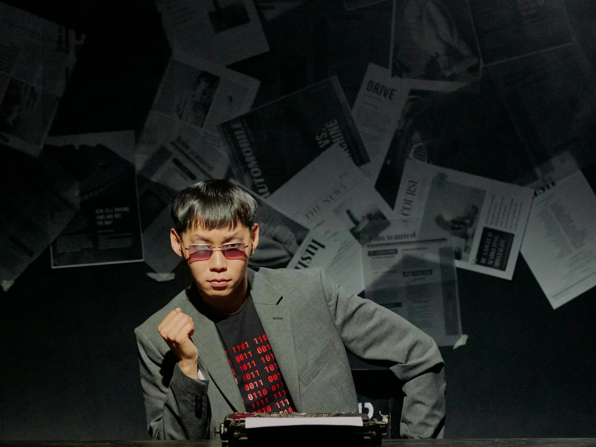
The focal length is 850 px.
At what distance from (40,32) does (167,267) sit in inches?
30.5

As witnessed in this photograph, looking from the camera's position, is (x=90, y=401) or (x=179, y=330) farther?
(x=90, y=401)

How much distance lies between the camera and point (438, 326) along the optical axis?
253cm

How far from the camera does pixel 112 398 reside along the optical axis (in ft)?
8.43

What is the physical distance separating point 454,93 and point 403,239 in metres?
0.45

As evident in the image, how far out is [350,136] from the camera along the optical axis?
2539mm

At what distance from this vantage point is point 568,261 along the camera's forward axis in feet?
8.25

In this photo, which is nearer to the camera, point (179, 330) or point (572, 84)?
point (179, 330)

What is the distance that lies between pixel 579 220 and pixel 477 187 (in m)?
0.31

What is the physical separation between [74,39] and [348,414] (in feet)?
4.97

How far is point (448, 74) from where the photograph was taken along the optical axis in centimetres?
253

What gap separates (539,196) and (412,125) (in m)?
0.43

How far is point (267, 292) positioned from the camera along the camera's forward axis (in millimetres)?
2205

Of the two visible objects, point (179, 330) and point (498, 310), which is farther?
point (498, 310)

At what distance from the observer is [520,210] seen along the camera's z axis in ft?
8.30

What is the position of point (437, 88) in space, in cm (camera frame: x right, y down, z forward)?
(41, -39, 253)

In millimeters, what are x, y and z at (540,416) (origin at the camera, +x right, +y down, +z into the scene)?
(729, 577, 2510)

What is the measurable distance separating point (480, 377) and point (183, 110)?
1188 mm

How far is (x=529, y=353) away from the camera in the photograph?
2527mm

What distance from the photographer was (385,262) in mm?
2547

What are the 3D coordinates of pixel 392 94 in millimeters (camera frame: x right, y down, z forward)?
(278, -377, 2528)
